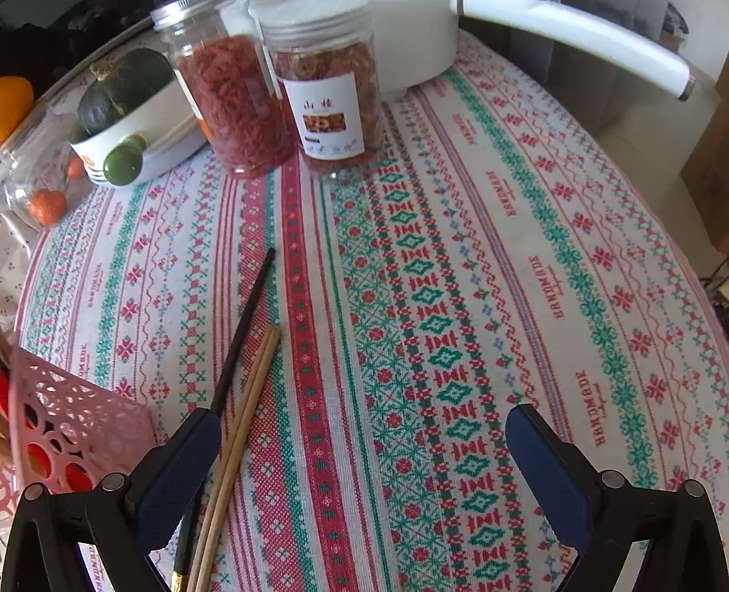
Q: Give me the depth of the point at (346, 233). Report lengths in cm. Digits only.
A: 20.2
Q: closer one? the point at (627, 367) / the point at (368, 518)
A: point at (368, 518)
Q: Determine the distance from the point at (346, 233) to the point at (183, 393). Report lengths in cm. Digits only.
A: 13.9
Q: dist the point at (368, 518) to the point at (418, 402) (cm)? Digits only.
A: 6.3
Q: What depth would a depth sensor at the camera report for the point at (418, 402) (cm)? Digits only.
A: 15.6
